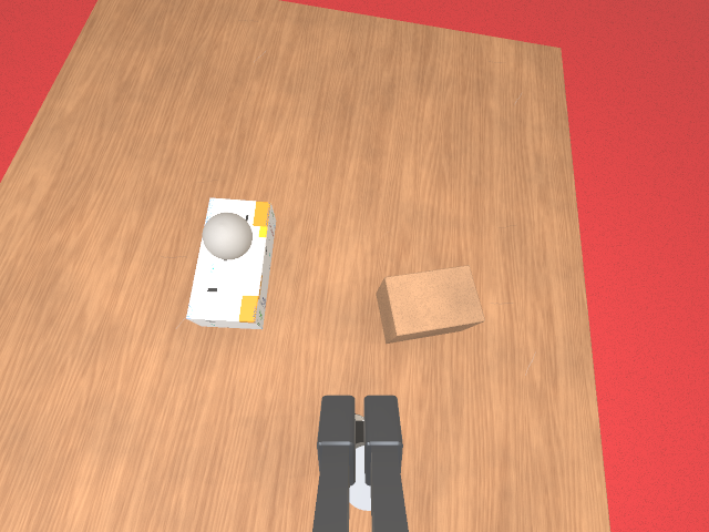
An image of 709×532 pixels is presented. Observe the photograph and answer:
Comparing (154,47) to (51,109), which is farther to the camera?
(154,47)

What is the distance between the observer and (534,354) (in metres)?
0.348

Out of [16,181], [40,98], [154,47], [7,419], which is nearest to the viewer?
[7,419]

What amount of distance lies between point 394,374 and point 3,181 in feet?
1.441

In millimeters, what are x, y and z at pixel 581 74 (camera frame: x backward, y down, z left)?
(-1681, -908, -1077)

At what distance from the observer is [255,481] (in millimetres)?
293

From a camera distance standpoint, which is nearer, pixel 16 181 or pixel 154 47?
pixel 16 181

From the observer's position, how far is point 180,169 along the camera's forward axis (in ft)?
1.255

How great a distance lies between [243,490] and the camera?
29.0cm

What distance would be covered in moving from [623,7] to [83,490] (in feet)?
9.045

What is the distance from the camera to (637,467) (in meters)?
1.127

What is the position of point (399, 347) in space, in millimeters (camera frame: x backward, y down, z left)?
(-339, 78, -43)

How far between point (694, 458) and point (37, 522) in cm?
166.5

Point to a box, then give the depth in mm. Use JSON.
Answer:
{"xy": [428, 304], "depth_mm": 297}

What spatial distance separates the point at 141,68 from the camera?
422 mm

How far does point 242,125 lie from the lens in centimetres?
40.7

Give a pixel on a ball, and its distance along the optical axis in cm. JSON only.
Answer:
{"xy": [227, 236], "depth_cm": 27.8}

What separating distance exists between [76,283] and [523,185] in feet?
1.569

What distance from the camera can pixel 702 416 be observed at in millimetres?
1197
